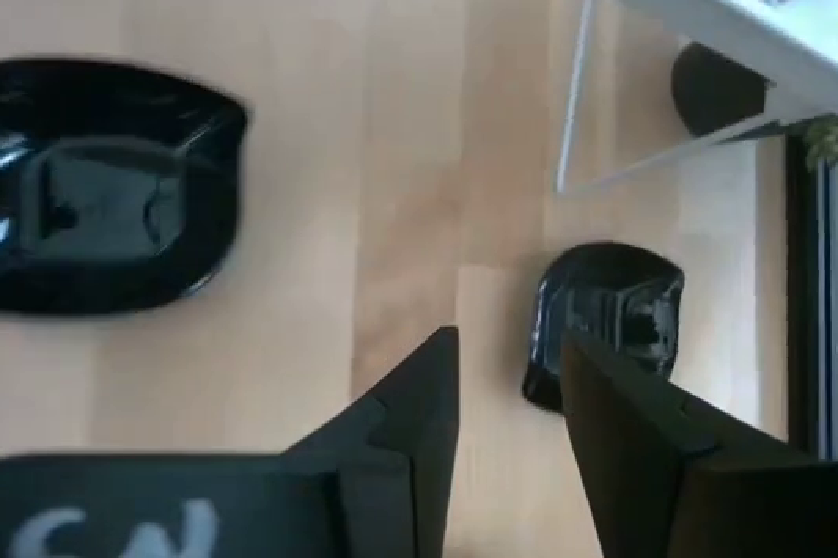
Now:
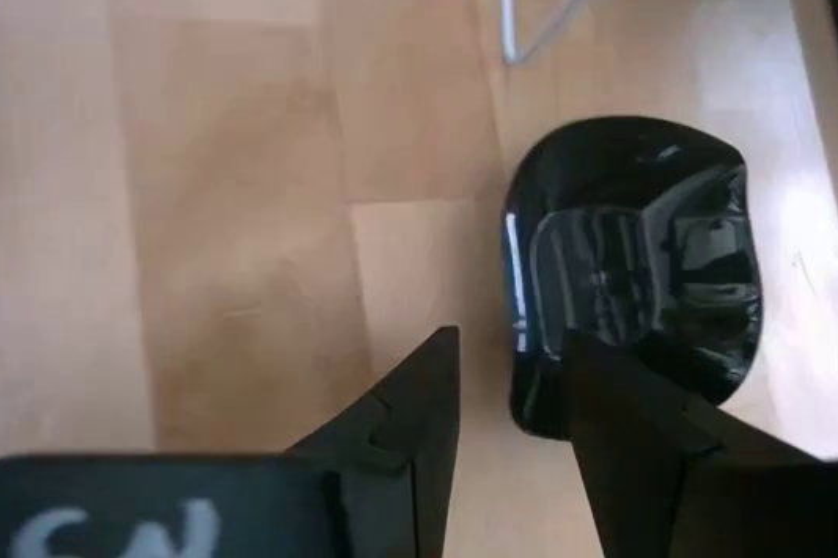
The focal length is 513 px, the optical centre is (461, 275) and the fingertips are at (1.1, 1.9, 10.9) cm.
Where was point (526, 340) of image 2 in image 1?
[536, 354]
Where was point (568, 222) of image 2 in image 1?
[575, 294]
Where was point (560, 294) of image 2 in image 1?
[560, 338]
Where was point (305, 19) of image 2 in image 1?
[451, 157]
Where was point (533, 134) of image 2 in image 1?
[566, 243]
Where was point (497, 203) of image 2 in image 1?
[537, 278]
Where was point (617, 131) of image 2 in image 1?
[610, 254]
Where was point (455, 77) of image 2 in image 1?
[525, 200]
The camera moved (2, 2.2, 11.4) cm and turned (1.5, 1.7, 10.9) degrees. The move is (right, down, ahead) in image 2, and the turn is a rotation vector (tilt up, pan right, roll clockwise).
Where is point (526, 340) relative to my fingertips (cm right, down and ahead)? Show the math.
Match in image 1: (536, 354)
Lens distortion: small, but there's too little parallax to triangulate reliably
Depth by eye ≈ 11.9 cm
Right of the camera = (x − centre x) × depth ÷ focal length = (526 − 461) × 11.9 ÷ 513 = 1.5 cm
Down from the camera = (y − centre y) × depth ÷ focal length = (340 − 275) × 11.9 ÷ 513 = 1.5 cm
Offset = (right, down, depth) − fingertips = (1.5, 1.5, 11.9) − (1.1, 1.9, 10.9) = (0.4, -0.4, 1.0) cm
Would closing now pinch that exact spot? maybe
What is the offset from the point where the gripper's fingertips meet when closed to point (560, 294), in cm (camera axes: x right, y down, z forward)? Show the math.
Match in image 1: (560, 338)
Lens distortion: small
Without the rotation = (560, 338) rotated by (-1.5, -1.7, -10.9) degrees = (556, 333)
Shift in y = 333 − 294 = 39 px
Pixels from centre = 333 − 275 = 58 px
Depth = (focal length × move down − pixels from centre × move ahead) ÷ shift = (513 × 2.2 − 58 × 11.4) ÷ 39 = (1128.6 − 661.2) ÷ 39 = 467.4 ÷ 39 = 12.0 cm
Right of the camera = (x − centre x) × depth ÷ focal length = (560 − 461) × 12.0 ÷ 513 = 2.3 cm
Down from the camera = (y − centre y) × depth ÷ focal length = (294 − 275) × 12.0 ÷ 513 = 0.4 cm
Offset = (right, down, depth) − fingertips = (2.3, 0.4, 12.0) − (1.1, 1.9, 10.9) = (1.2, -1.5, 1.1) cm
Would closing now pinch that exact spot? no
